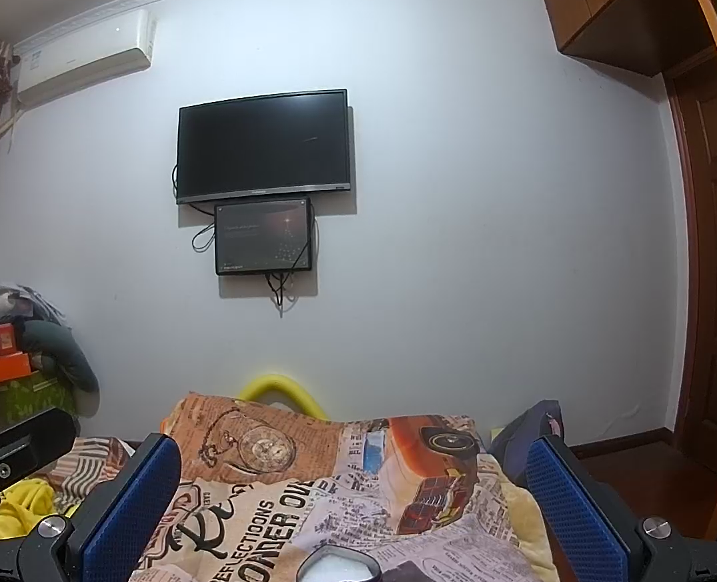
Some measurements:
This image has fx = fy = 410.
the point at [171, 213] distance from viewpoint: 5.4 feet
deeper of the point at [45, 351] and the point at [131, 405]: the point at [131, 405]
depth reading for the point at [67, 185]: 5.3 feet
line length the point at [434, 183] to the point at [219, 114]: 3.1 feet
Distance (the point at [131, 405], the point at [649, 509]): 7.7 feet
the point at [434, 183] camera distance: 5.4 feet
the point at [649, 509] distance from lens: 3.9 feet
